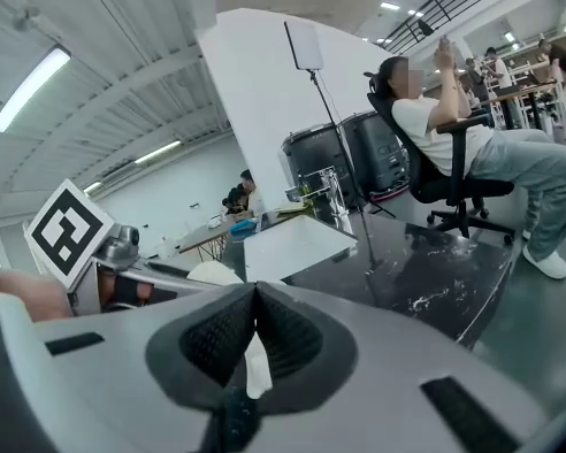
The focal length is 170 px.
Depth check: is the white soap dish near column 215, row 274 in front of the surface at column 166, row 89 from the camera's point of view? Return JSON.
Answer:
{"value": true}
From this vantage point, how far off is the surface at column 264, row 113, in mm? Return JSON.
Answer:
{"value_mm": 1293}
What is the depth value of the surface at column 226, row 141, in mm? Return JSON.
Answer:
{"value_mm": 3718}
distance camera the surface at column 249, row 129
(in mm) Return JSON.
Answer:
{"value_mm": 1276}
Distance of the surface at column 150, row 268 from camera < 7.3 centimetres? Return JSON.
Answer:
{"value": false}
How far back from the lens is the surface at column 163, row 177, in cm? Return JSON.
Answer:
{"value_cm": 333.5}
